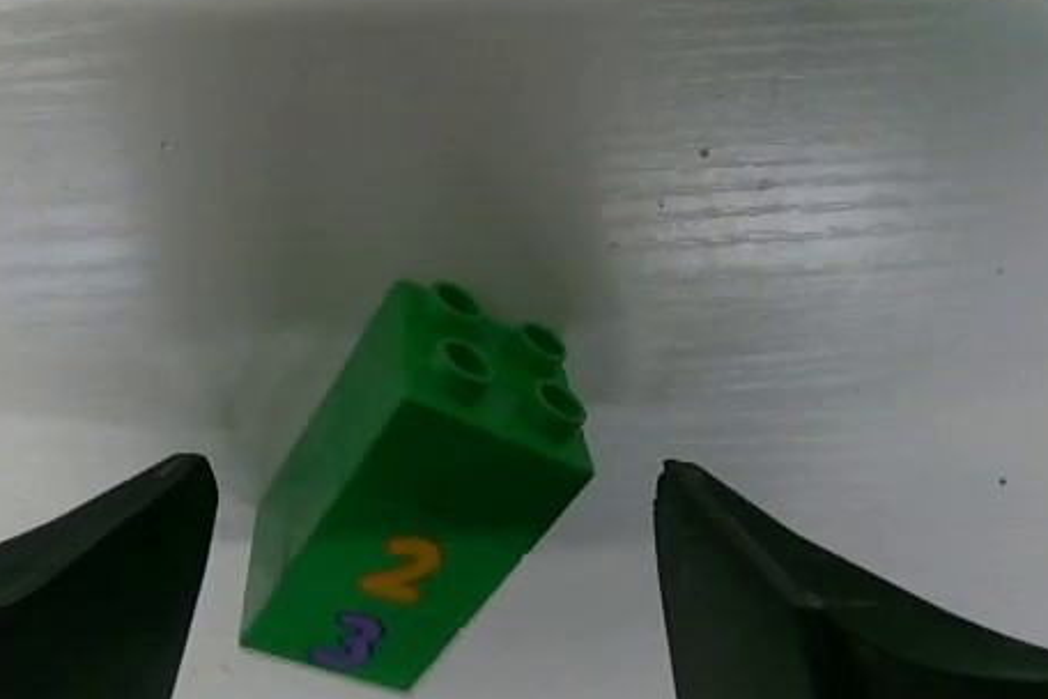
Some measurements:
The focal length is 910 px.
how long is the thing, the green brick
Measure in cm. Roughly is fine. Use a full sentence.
At its longest, the green brick measures roughly 7cm.
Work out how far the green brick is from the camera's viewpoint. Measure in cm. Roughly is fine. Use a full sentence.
The z-distance from the camera to the green brick is 13cm.
